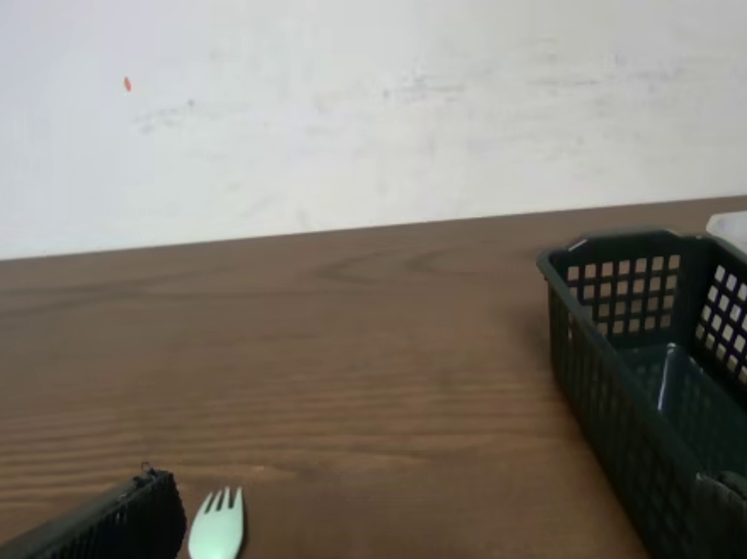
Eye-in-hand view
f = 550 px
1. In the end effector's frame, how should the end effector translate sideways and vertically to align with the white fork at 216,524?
left 4.3 inches, then down 6.0 inches
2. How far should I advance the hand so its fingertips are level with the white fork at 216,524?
5.2 inches
